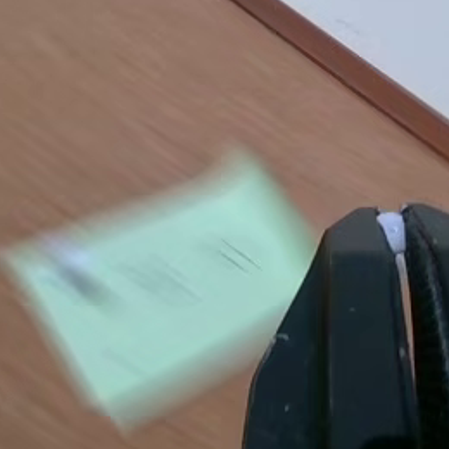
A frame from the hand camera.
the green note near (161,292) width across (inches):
3.0
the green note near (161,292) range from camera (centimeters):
16.7
